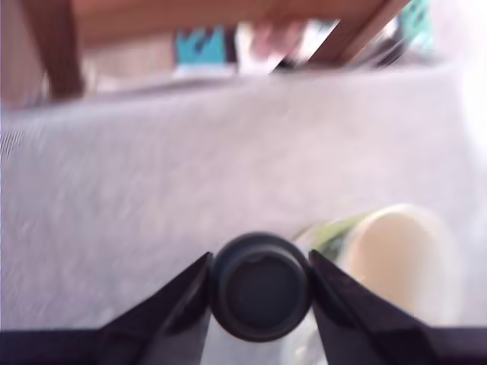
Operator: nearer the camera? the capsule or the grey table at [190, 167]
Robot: capsule
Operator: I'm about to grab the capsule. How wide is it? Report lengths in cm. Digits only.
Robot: 3.3
